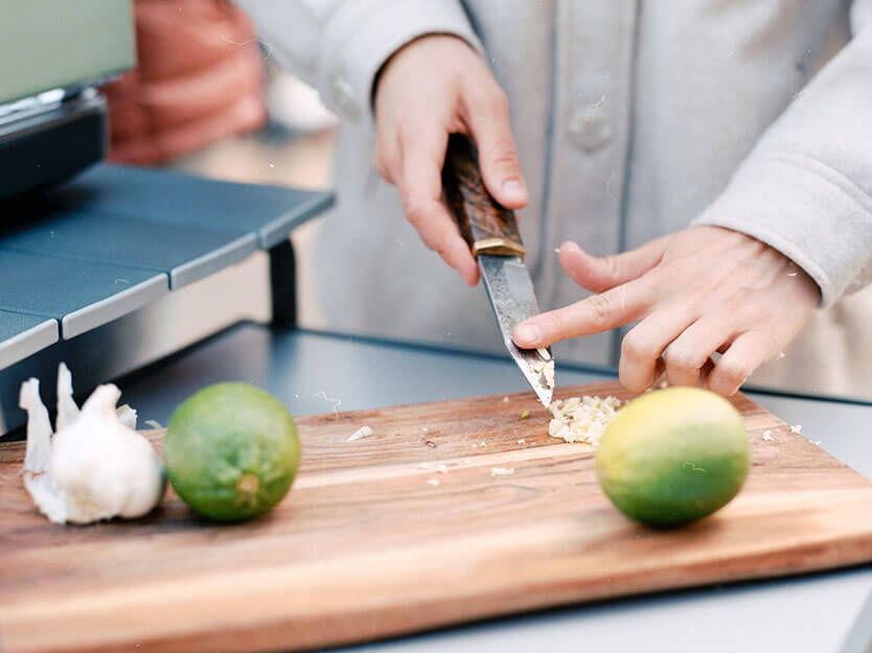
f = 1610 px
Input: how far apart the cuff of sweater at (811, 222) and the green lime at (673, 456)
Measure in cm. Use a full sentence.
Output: The direct distance between the cuff of sweater at (811, 222) and the green lime at (673, 456) works out to 21.8 cm.
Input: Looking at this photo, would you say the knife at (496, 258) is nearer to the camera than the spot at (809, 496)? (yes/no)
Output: No.
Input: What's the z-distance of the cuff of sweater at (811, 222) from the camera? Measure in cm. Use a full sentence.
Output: The camera's distance to the cuff of sweater at (811, 222) comes out to 88.7 cm.
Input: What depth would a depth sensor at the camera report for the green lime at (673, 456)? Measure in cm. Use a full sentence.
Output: The photo places the green lime at (673, 456) at a depth of 72.8 cm.
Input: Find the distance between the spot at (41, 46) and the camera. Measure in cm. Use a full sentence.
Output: The distance from the camera to the spot at (41, 46) is 88.6 cm.
